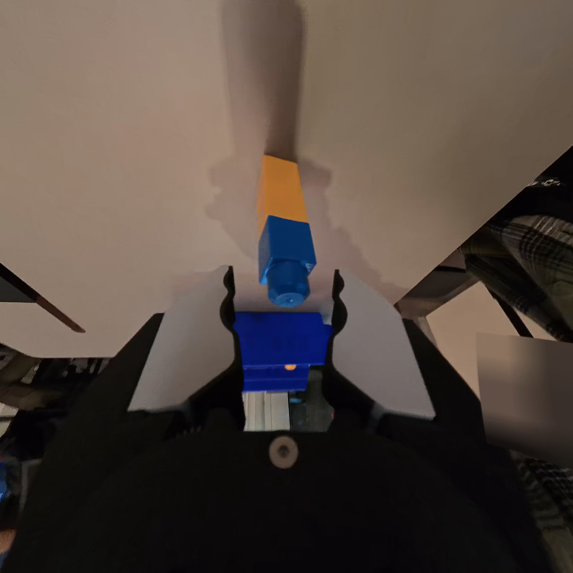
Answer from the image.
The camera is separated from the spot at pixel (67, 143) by 0.189 m.
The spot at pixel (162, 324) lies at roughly 0.085 m from the camera.
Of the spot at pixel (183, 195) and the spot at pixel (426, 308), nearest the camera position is the spot at pixel (183, 195).
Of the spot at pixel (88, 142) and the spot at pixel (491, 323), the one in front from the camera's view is the spot at pixel (88, 142).
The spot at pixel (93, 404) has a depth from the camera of 0.060 m.
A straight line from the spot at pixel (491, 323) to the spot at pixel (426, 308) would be 0.551 m long.
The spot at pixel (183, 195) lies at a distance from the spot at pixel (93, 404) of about 0.216 m.
